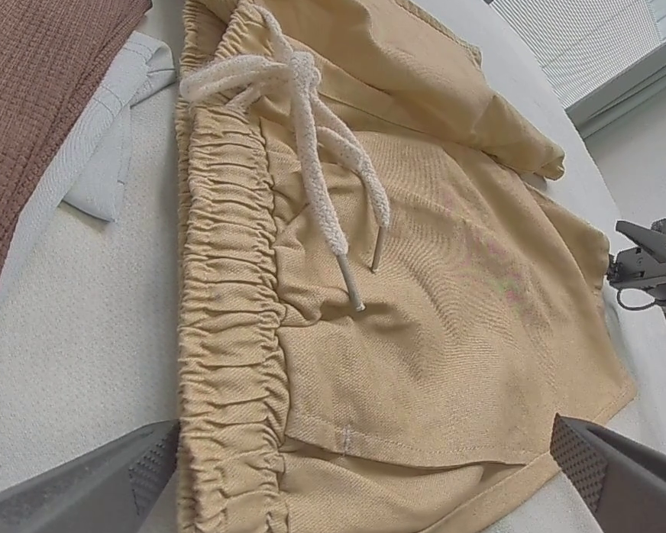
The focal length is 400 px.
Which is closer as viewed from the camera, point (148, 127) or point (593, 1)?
point (148, 127)

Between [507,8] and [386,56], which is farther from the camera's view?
[507,8]

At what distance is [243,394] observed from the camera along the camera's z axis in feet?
0.348

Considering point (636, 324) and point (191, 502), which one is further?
point (636, 324)

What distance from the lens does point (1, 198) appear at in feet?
0.248

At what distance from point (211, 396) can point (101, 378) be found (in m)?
0.031

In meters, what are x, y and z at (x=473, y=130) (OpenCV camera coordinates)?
(0.104, -0.100, 0.271)

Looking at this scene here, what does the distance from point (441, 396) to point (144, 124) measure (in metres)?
0.171

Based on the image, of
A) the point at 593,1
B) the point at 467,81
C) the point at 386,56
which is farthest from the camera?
the point at 593,1

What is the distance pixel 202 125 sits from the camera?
0.131 meters

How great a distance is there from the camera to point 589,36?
1371 mm

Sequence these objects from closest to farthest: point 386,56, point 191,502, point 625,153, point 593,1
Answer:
point 191,502
point 386,56
point 593,1
point 625,153

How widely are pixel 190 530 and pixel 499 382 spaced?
18.3cm

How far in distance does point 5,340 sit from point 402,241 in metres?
0.170

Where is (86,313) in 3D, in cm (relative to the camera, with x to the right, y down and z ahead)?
(-6.9, 1.4, 10.2)

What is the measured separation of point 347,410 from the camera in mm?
128

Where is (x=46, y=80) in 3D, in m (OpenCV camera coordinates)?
(-0.081, -0.050, 0.089)

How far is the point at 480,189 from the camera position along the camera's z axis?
0.961 ft

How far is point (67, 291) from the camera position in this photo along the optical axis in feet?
0.329

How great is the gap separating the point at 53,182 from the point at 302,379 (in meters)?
0.092

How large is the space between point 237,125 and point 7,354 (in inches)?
4.13

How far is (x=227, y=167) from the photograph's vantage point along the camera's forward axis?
0.132 meters

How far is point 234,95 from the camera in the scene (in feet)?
0.459
